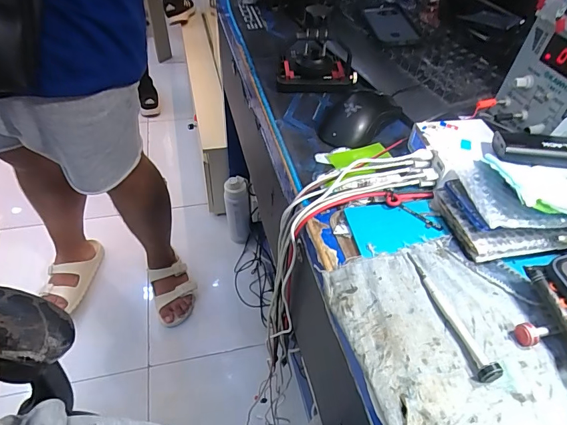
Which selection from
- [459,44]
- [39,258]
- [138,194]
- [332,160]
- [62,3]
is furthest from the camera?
[39,258]

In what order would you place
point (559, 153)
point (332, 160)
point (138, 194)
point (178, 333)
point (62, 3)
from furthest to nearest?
1. point (178, 333)
2. point (138, 194)
3. point (62, 3)
4. point (332, 160)
5. point (559, 153)

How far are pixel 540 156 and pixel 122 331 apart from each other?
59.04 inches

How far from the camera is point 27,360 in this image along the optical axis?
411 millimetres

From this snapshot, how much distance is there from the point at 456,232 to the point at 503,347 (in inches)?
4.57

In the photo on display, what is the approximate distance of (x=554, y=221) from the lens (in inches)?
14.73

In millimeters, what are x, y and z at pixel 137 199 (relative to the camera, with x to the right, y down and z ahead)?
(-358, -32, 973)

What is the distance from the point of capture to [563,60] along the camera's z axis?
1.487 ft

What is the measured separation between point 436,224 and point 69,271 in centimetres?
118.2

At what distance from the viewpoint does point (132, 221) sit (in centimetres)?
105.9

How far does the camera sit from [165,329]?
119.9 cm

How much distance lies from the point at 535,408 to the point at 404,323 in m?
0.104

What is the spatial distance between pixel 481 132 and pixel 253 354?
89.9 cm

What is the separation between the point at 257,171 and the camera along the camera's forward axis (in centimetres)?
118.5

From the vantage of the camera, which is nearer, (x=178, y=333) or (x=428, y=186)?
(x=428, y=186)

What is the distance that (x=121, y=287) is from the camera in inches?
58.33

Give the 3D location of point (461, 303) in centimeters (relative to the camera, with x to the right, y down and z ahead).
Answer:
(15.3, 7.9, 34.2)

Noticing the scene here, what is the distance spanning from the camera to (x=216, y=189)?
4.760ft

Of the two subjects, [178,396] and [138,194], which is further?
[178,396]

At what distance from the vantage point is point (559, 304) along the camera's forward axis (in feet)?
1.037

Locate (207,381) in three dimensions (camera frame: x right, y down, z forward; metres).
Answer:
(-0.211, 0.470, 1.103)

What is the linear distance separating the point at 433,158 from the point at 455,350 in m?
0.220

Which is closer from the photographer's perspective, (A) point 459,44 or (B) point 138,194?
(A) point 459,44
